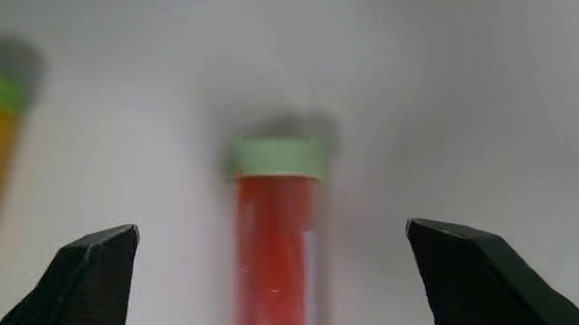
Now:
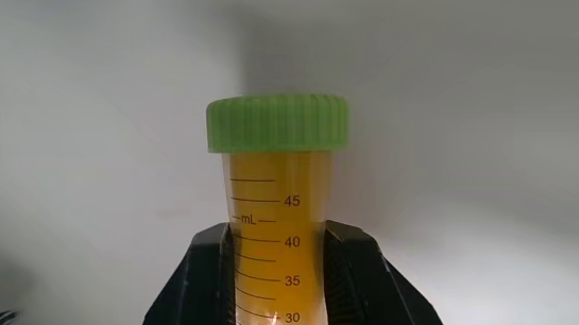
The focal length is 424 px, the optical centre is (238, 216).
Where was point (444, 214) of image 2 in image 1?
[49, 175]
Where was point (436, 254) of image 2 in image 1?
[41, 201]
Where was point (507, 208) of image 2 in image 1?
[83, 177]
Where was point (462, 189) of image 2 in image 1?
[61, 161]
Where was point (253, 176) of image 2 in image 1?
moved
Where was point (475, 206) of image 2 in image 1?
[67, 173]
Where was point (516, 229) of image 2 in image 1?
[86, 191]
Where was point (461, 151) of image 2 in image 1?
[64, 137]
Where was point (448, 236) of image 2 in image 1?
[50, 190]
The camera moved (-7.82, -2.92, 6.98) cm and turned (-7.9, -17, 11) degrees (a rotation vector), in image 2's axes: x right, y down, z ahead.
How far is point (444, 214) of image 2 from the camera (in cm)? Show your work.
Same point in image 1: (49, 175)
Lens distortion: small
Corrected for the turn = (49, 175) rotated by (7.9, 17, -11) degrees = (174, 144)
Parallax in x = 174 - 444 = -270 px
Pixels from centre = 174 - 238 = -64 px
Depth = (focal length * move right - pixels from centre * move ahead) / parallax = (424 * (-7.82) - (-64) * 6.98) / (-270) = (-3315.68 - (-446.72)) / (-270) = -2868.96 / (-270) = 10.6 cm
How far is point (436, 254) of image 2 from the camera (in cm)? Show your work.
Same point in image 1: (41, 201)
Lens distortion: small
Corrected for the turn = (41, 201) rotated by (7.9, 17, -11) degrees = (173, 169)
Parallax in x = 173 - 436 = -263 px
Pixels from centre = 173 - 238 = -65 px
Depth = (focal length * move right - pixels from centre * move ahead) / parallax = (424 * (-7.82) - (-65) * 6.98) / (-263) = (-3315.68 - (-453.7)) / (-263) = -2861.98 / (-263) = 10.9 cm
